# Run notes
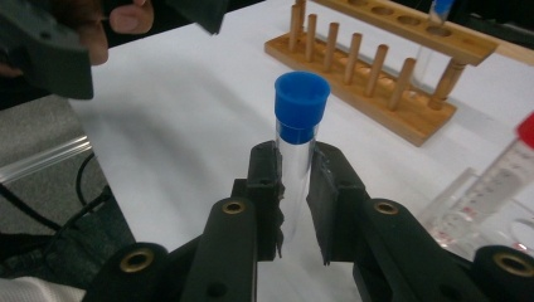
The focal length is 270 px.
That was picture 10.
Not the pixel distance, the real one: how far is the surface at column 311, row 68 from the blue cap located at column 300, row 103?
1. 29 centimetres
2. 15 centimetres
1
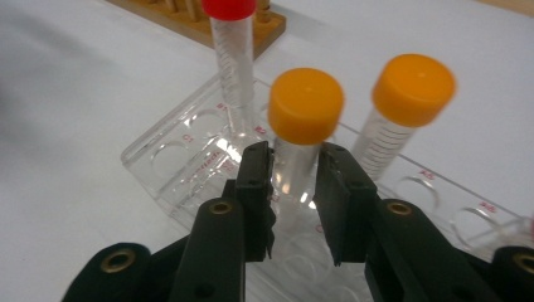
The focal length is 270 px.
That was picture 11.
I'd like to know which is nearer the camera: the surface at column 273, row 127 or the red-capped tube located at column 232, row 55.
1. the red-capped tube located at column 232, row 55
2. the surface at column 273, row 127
2
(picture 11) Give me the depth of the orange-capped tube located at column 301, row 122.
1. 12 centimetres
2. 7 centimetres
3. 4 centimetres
2
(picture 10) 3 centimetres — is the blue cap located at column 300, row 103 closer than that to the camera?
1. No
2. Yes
1
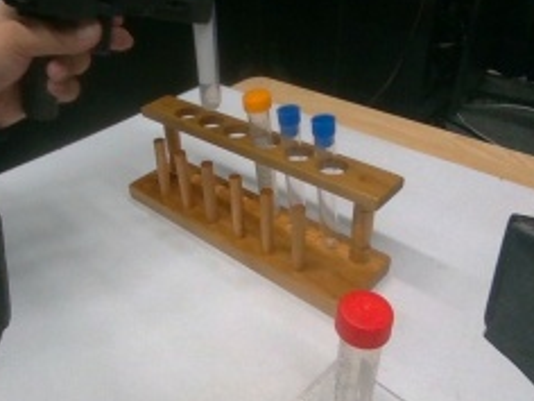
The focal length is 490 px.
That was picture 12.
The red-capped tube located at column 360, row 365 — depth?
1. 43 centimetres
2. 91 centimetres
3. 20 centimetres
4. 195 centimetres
3
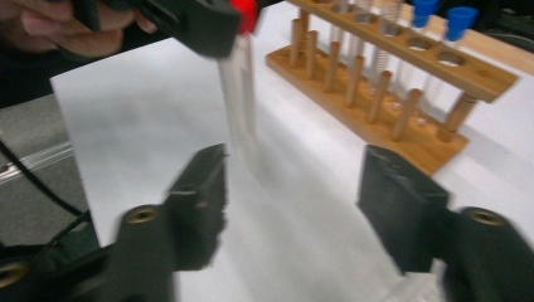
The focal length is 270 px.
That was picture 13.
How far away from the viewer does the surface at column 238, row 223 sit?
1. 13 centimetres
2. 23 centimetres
2
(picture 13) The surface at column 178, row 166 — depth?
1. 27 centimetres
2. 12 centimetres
1
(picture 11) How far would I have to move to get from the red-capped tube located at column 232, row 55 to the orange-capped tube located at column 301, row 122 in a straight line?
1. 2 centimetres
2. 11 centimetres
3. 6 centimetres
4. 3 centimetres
3
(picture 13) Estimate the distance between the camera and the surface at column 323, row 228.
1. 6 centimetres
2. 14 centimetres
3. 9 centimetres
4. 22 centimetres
4
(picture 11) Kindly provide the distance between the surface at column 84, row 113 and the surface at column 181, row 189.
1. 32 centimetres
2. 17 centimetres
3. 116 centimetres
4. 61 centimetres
2
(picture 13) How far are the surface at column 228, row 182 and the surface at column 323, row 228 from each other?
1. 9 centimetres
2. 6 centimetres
1
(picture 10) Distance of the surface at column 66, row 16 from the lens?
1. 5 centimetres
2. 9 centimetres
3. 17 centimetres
3
